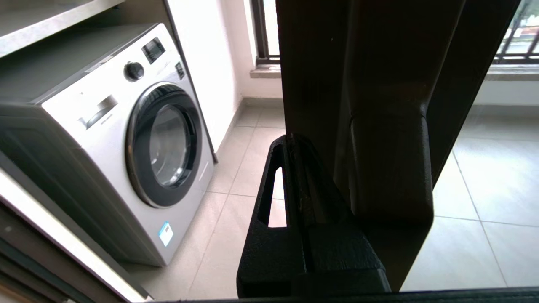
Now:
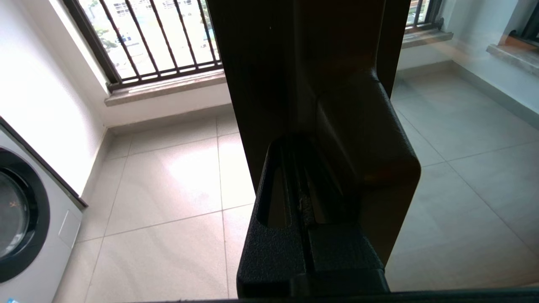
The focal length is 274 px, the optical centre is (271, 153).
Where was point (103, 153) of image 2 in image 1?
[236, 119]
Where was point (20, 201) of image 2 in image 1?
[186, 143]
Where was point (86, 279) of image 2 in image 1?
[211, 226]
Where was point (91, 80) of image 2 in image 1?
[246, 50]
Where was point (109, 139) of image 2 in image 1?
[242, 108]
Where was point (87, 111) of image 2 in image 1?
[235, 78]
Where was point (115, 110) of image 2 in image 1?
[255, 82]
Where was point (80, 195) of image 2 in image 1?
[215, 151]
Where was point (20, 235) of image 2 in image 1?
[180, 171]
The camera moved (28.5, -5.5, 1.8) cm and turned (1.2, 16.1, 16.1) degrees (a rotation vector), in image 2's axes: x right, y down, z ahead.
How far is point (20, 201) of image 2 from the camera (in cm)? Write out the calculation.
Same point in image 1: (186, 143)
Lens distortion: small
With the camera's turn undone = (186, 143) rotated by (-1.2, -16.1, -16.1) degrees = (93, 187)
Shift in x = 93 - 20 = 73 px
Pixels from centre = 93 - 271 = -178 px
Depth = (focal length × move right - pixels from centre × move ahead) / shift = (274 × 28.5 - (-178) × 1.8) / 73 = (7809 - (-320.4)) / 73 = 8129.4 / 73 = 111.4 cm
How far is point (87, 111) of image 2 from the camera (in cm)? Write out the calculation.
Same point in image 1: (235, 78)
Lens distortion: small
With the camera's turn undone = (235, 78) rotated by (-1.2, -16.1, -16.1) degrees = (132, 103)
Shift in x = 132 - 87 = 45 px
Pixels from centre = 132 - 271 = -139 px
Depth = (focal length × move right - pixels from centre × move ahead) / shift = (274 × 28.5 - (-139) × 1.8) / 45 = (7809 - (-250.2)) / 45 = 8059.2 / 45 = 179.1 cm
